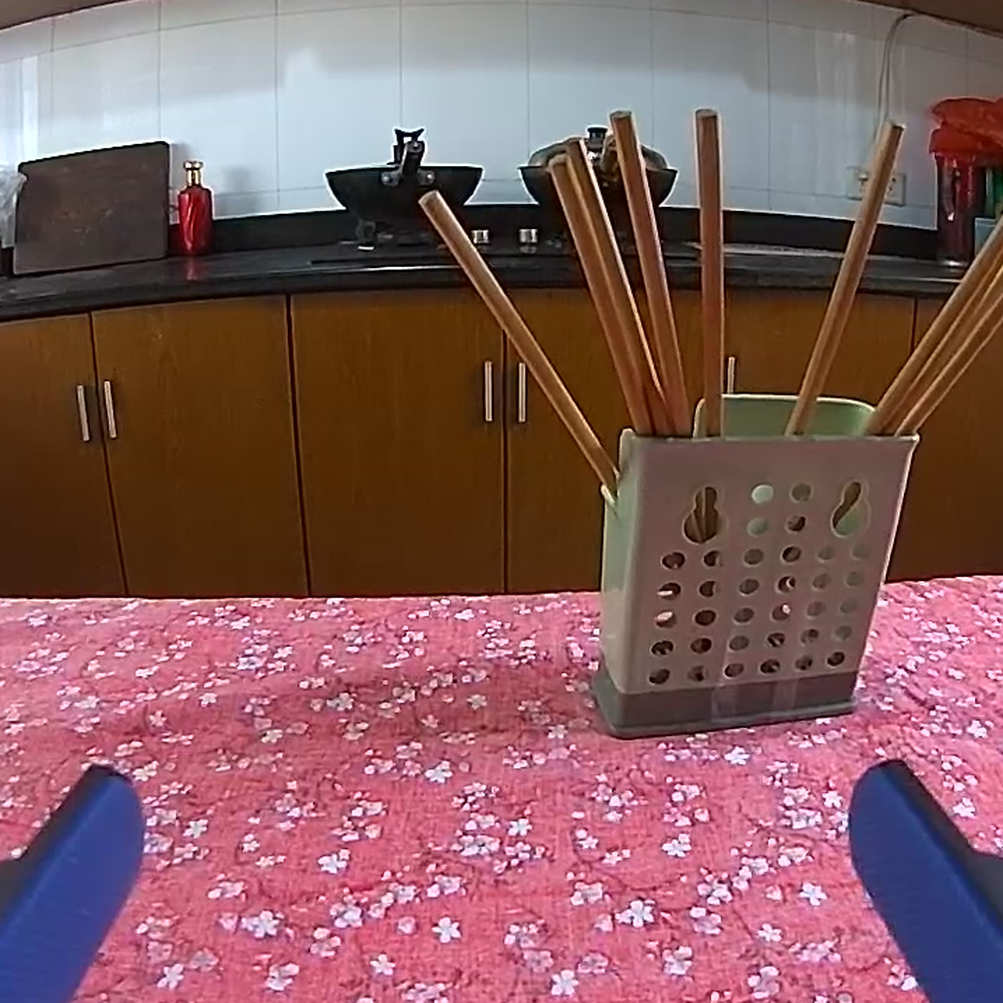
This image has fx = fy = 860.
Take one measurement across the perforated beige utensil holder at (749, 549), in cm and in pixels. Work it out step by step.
Physical span: about 15.5 cm
Edge pixels: (741, 725), (767, 396)
Span in pixels = sqrt((767 - 741)^2 + (725 - 396)^2) = 330 px
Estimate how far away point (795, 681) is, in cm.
38.4
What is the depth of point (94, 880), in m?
0.091
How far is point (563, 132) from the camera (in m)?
1.852
